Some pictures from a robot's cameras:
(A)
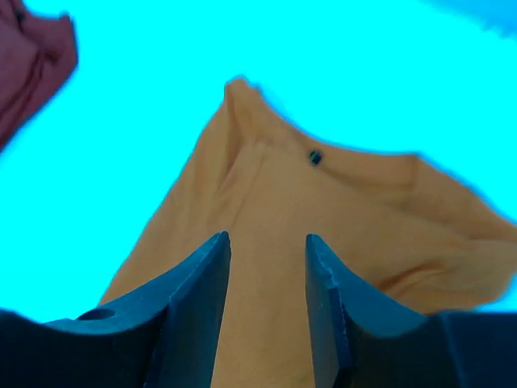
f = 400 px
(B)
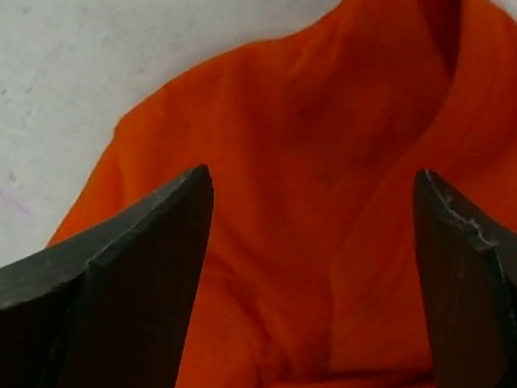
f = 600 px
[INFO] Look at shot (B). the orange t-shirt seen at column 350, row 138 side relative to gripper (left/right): Right.
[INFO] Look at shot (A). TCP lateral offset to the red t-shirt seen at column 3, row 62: 29.8 cm to the left.
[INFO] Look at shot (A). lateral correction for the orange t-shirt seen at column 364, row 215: Right.
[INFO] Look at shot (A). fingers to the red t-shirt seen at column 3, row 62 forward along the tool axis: 29.9 cm.
